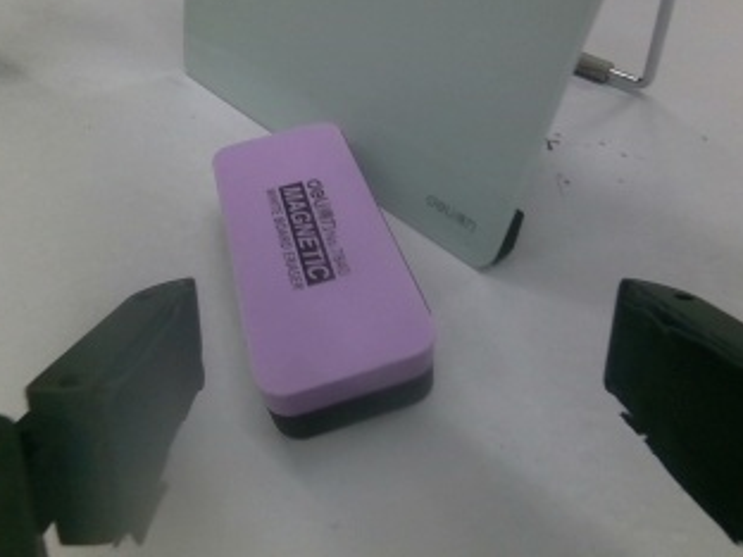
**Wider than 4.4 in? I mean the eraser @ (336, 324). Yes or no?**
No.

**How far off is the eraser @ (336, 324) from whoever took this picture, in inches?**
5.5

